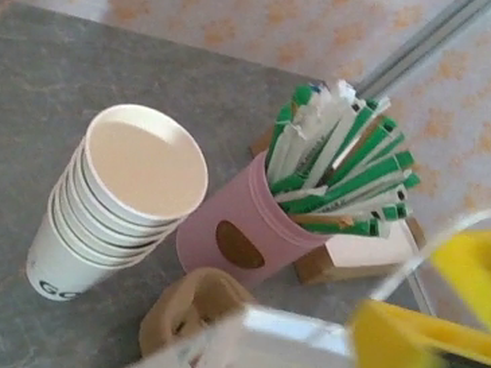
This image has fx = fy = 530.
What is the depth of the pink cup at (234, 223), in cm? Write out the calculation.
Actual size ≈ 9.6 cm
Edges: (212, 195), (272, 273)
Size in pixels = √((272 − 212)² + (273 − 195)²) = 98 px
Depth = focal length × actual size / size in pixels = 530 × 9.6 / 98 = 51.9 cm
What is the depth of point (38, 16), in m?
0.636
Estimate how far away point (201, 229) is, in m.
0.541
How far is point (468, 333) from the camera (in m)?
0.149
